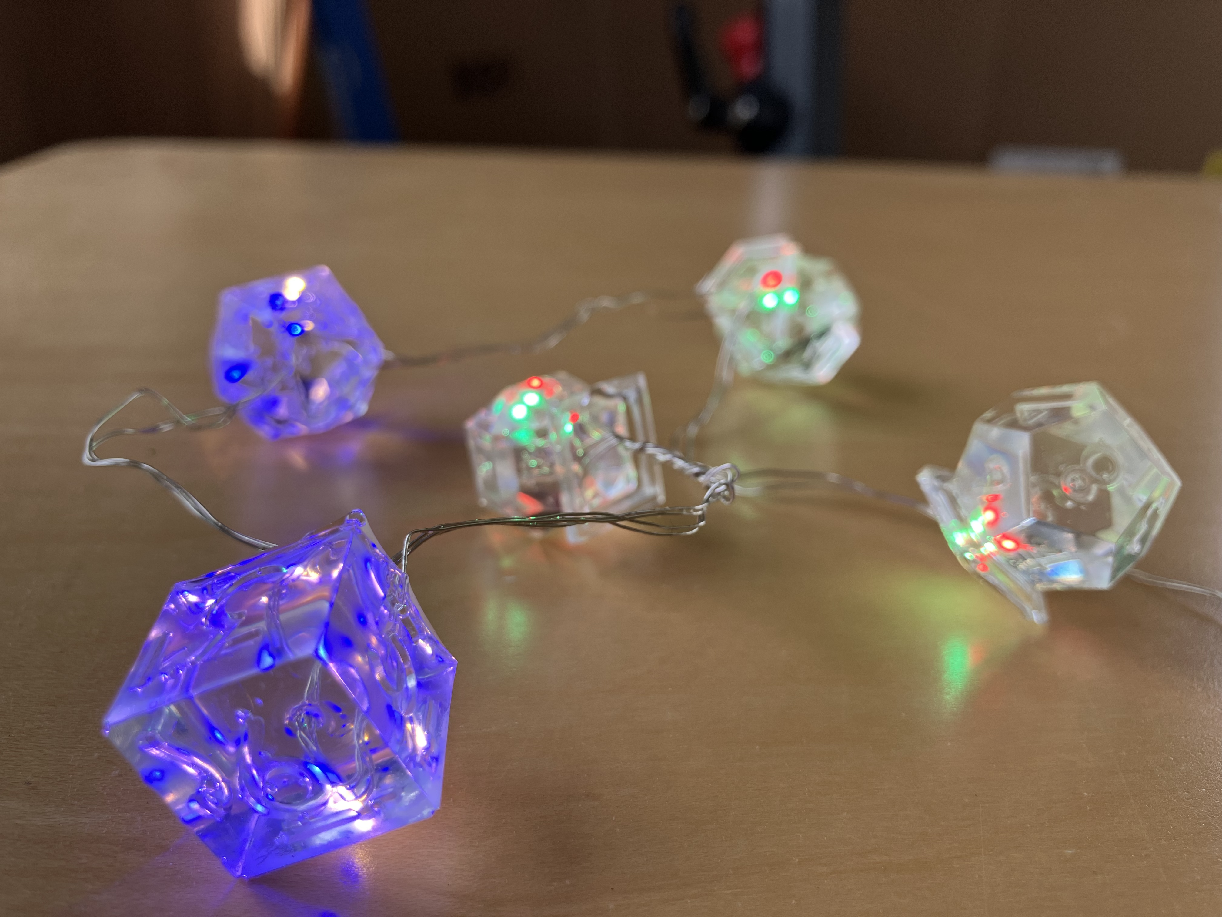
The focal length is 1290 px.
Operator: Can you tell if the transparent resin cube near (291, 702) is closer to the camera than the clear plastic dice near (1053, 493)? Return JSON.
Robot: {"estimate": true}
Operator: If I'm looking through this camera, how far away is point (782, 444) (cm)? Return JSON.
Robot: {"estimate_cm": 18.0}
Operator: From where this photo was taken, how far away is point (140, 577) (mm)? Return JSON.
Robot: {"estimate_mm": 153}
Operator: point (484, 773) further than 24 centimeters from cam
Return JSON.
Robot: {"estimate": false}
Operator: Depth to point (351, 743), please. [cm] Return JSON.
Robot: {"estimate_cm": 11.9}
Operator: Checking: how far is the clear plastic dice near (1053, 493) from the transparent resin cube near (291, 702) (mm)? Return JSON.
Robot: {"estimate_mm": 89}
